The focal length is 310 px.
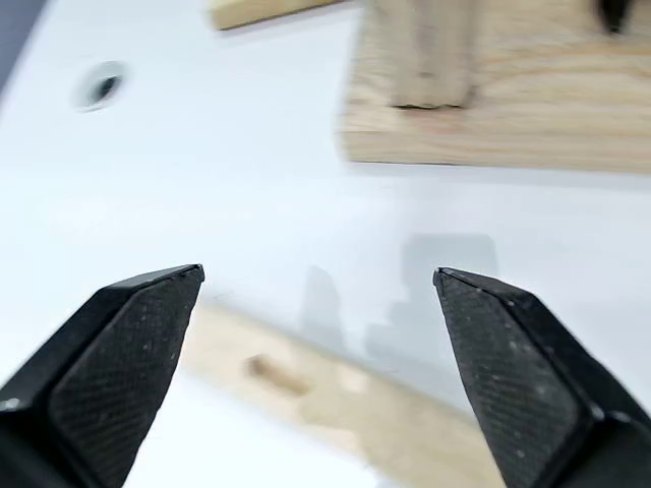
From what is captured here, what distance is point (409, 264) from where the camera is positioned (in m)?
0.169

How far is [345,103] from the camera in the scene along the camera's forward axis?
17.9 centimetres

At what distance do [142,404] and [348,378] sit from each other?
0.092 m

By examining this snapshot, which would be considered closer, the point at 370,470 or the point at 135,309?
the point at 135,309

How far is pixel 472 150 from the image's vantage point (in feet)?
0.547

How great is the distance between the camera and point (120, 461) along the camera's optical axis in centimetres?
6.2

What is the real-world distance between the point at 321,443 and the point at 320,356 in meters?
0.041

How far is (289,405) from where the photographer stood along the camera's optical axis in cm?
14.5

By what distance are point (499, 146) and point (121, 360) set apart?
18.4cm

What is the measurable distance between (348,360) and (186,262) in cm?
12.5

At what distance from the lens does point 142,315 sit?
69 millimetres

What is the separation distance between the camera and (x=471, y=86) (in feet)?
0.528

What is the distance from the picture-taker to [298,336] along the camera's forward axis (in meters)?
0.171

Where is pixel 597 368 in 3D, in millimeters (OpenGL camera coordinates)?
(47, -19, -53)

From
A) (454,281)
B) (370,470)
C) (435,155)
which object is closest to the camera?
(454,281)

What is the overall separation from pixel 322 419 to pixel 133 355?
98 millimetres

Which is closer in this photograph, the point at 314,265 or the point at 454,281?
the point at 454,281

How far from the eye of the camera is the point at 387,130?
165 mm

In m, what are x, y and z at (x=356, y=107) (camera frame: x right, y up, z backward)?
(0.017, 0.087, -0.175)

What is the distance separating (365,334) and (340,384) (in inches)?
1.21

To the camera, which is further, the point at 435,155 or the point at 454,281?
the point at 435,155

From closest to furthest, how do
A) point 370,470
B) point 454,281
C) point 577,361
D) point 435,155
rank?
point 577,361 → point 454,281 → point 370,470 → point 435,155

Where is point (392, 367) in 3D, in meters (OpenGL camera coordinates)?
(0.033, -0.054, -0.155)
